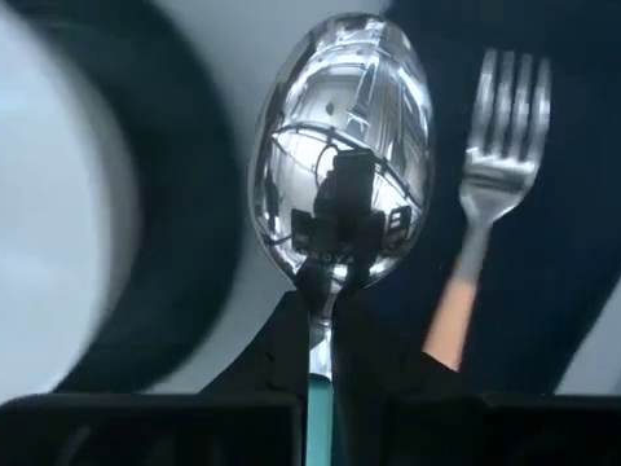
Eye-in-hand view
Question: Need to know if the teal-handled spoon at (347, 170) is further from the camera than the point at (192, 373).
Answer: nope

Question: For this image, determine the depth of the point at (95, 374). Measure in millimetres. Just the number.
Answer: 205

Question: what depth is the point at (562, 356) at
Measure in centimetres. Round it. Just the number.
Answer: 19

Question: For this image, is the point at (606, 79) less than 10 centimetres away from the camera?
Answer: nope

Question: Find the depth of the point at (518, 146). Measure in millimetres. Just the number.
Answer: 168

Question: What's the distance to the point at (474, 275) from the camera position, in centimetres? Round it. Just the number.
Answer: 18

